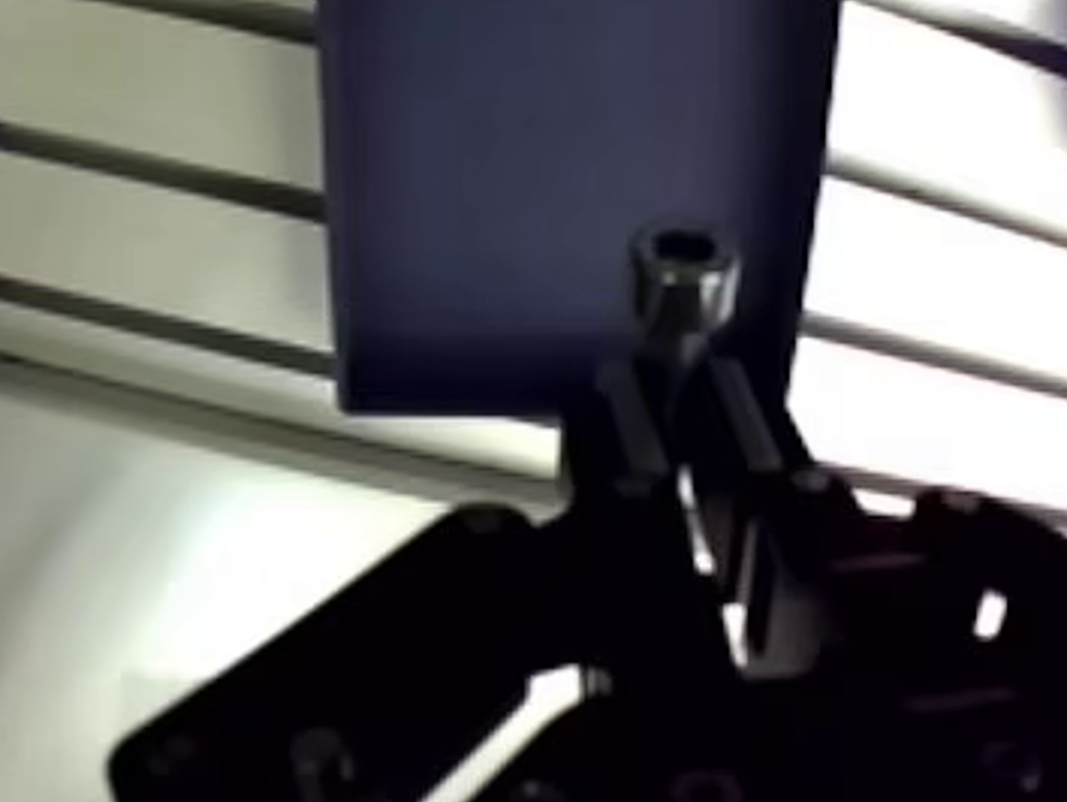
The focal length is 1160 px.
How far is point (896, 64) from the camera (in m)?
0.298
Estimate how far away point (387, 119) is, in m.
0.302
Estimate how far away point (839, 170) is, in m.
0.319
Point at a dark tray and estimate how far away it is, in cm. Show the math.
Pixel: (574, 104)
Edges: (324, 64), (830, 64)
Size in pixels = 830 - 324 = 506 px
True size ~ 12.7 cm
Depth = focal length * true size / size in pixels = 1160 * 12.7 / 506 = 29.1 cm
